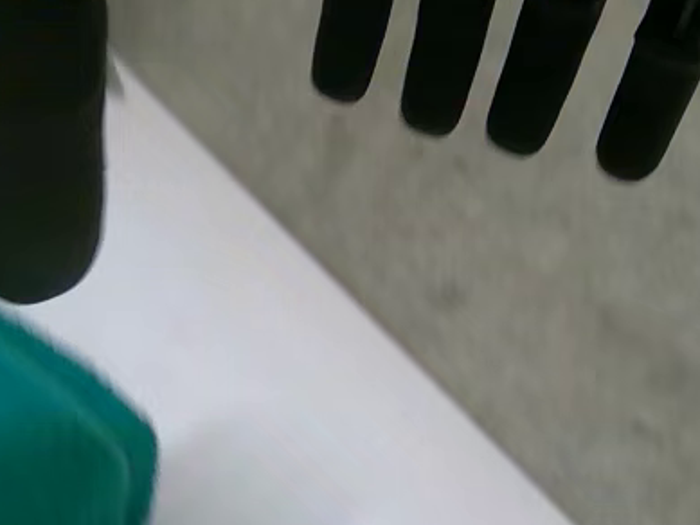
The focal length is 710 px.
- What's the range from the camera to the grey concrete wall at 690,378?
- 0.590 m.
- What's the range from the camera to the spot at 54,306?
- 0.410 m.
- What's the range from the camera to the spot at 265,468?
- 0.423 m.
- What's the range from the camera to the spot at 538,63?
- 0.135 m.
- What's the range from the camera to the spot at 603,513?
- 0.631 m.
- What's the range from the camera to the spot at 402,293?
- 0.683 m.
